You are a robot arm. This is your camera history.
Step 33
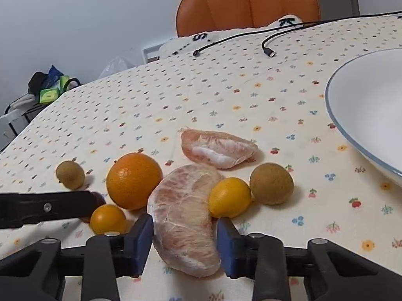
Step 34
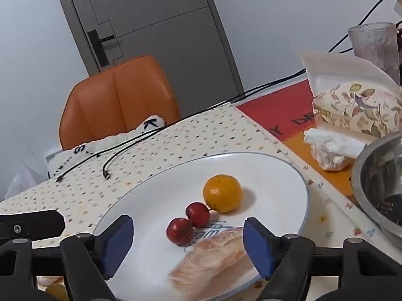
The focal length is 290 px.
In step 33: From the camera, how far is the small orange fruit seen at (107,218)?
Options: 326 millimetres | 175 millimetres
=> 175 millimetres
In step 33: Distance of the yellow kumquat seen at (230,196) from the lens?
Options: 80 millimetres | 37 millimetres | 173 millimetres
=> 173 millimetres
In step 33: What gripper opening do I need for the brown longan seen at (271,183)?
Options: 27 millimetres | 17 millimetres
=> 27 millimetres
